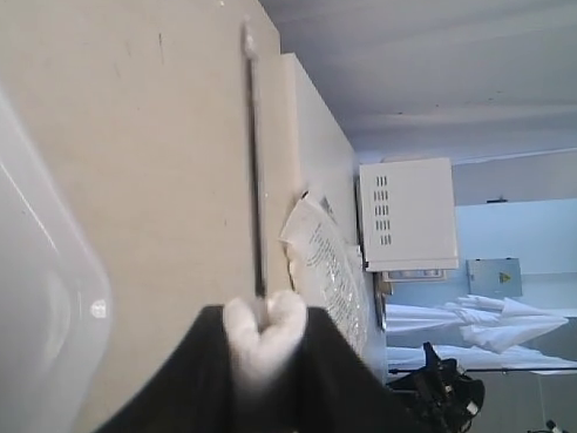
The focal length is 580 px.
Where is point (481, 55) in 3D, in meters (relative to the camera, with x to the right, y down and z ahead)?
(0.432, -0.362, 1.316)

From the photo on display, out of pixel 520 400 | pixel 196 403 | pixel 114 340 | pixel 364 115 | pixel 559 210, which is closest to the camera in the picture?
pixel 196 403

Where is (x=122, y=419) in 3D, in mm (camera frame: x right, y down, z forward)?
(-22, 27, 77)

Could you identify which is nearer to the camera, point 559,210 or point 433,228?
point 433,228

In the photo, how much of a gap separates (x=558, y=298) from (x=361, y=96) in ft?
14.416

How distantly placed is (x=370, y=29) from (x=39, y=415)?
1030 millimetres

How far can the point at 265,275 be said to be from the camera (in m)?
0.662

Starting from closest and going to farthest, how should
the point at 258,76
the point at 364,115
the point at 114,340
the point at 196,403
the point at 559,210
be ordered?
the point at 196,403 → the point at 114,340 → the point at 258,76 → the point at 364,115 → the point at 559,210

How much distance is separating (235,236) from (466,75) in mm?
1059

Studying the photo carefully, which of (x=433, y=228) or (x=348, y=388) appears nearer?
(x=348, y=388)

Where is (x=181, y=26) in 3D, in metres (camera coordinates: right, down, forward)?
(-0.091, -0.160, 0.479)

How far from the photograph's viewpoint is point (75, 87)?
31.4 cm

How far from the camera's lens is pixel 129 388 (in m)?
0.343

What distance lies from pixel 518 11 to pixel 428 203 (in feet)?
1.803

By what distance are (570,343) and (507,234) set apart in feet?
3.259

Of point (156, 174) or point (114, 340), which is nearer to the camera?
point (114, 340)

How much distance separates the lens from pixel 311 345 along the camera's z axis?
0.327 feet

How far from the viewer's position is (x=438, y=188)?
5.017ft

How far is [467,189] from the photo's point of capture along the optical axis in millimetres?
4158

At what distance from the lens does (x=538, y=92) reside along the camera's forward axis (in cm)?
161.5

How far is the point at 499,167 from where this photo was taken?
3629 mm

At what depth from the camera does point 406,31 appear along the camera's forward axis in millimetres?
1158

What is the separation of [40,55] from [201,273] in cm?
23.1
